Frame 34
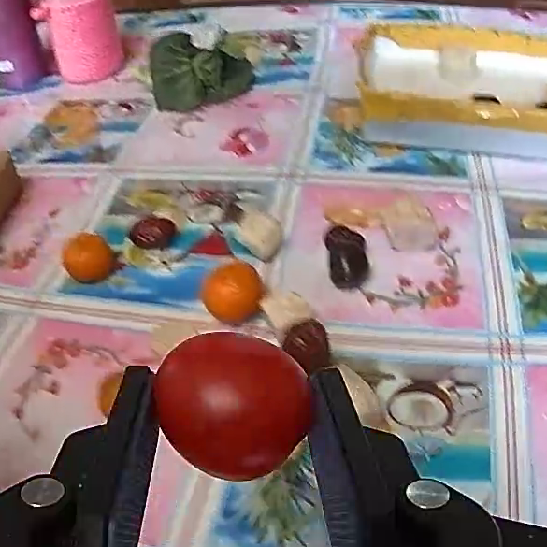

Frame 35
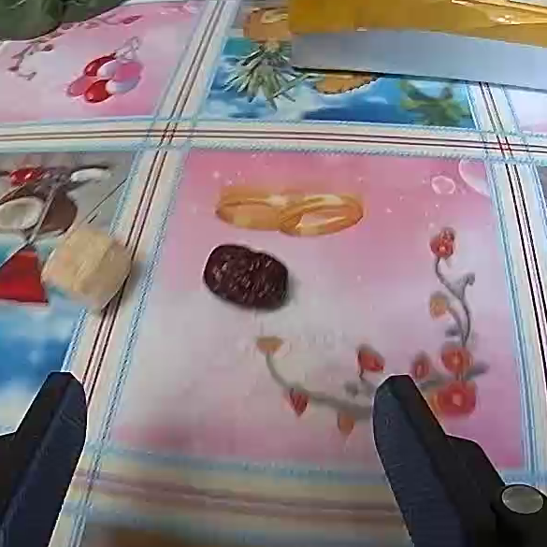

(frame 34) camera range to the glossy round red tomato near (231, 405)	4.0 inches
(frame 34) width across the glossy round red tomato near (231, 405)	1.2 inches
